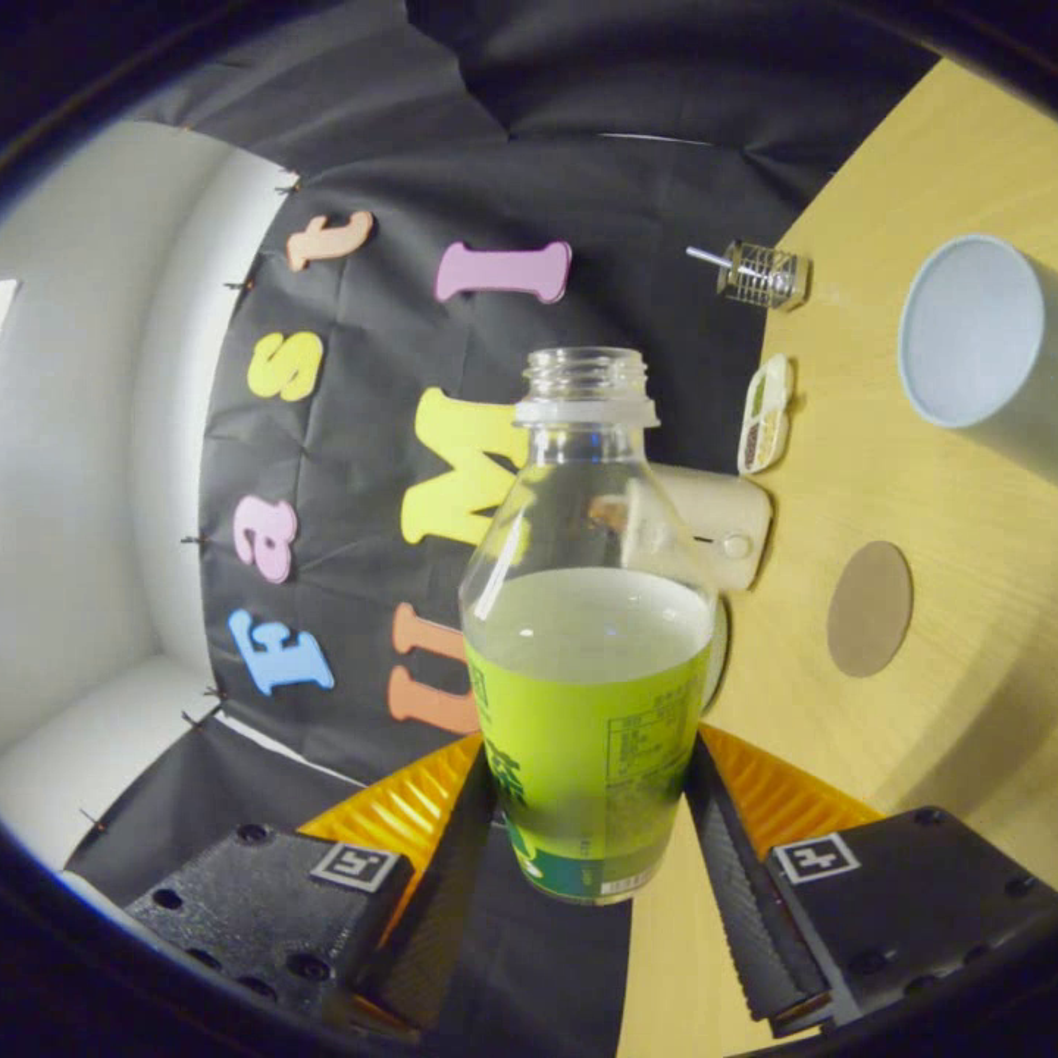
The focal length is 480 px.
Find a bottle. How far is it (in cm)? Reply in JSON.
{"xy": [584, 597], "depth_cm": 9.1}
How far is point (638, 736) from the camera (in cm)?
9.4
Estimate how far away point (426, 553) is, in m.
0.898
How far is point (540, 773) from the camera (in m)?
0.097
